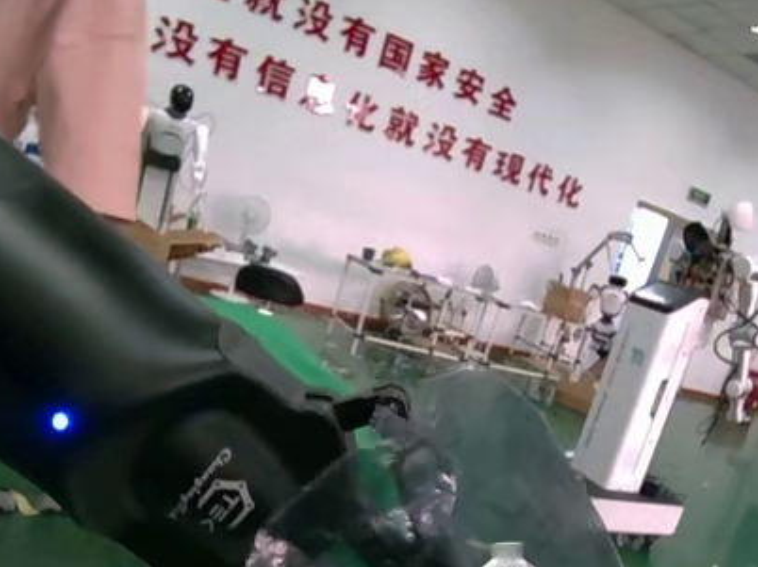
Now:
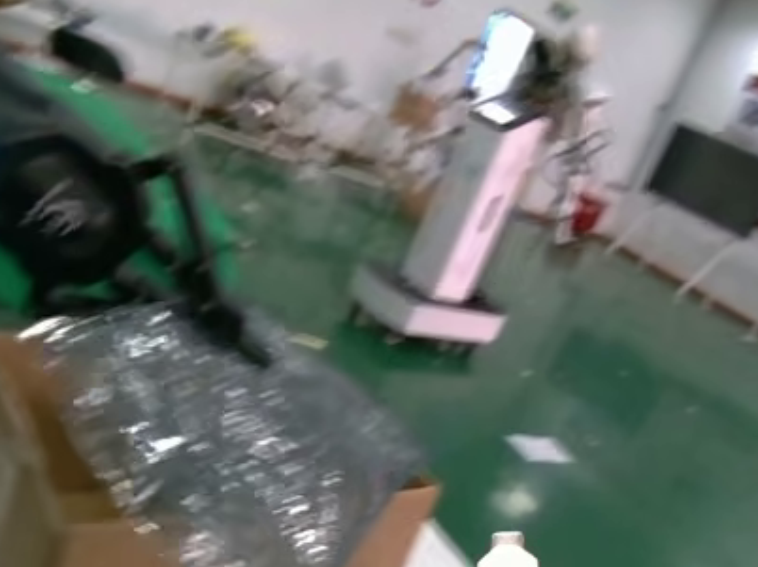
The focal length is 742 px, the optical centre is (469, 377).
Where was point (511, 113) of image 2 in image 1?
[673, 295]
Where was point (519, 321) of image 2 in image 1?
[696, 507]
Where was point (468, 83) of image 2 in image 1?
[615, 272]
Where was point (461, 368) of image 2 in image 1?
[643, 565]
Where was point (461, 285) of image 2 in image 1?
[635, 473]
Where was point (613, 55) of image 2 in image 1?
out of view
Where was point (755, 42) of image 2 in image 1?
out of view
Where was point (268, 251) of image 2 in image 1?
hidden
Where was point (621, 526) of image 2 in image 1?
out of view
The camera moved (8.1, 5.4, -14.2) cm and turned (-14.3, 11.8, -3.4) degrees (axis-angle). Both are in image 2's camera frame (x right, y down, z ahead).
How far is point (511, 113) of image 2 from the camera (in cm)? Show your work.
Same point in image 1: (673, 295)
Lens distortion: small
Without the rotation = (673, 295) rotated by (14.3, -11.8, 3.4) degrees = (532, 113)
Shift in x = 532 - 511 = 21 px
Pixels from centre = 532 - 469 = 63 px
Depth = (focal length * move right - pixels from centre * move ahead) / shift = (742 * 8.1 - 63 * (-14.2)) / 21 = (6010.2 - (-894.6)) / 21 = 6904.8 / 21 = 328.8 cm
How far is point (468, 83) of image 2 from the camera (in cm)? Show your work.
Same point in image 1: (615, 272)
Lens distortion: small
Without the rotation = (615, 272) rotated by (14.3, -11.8, 3.4) degrees = (476, 81)
Shift in x = 476 - 468 = 8 px, too small to triangulate
Estimated depth ~ 687.4 cm
